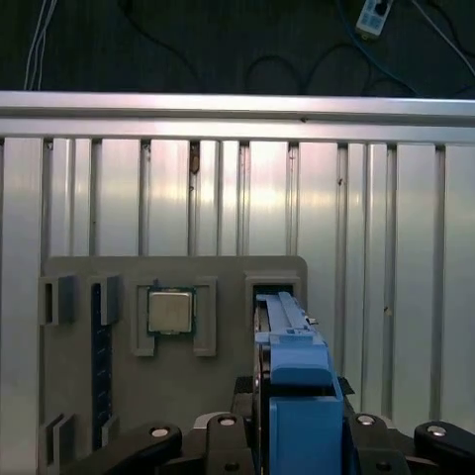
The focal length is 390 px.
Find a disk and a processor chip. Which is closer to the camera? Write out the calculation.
Disk: pixel (294, 396), depth ≈ 11.5 cm
Processor chip: pixel (170, 311), depth ≈ 29.5 cm
Depths: 11.5 < 29.5
Closer: disk
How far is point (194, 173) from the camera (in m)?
0.321
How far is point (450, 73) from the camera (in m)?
1.157
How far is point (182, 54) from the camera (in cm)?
115.6
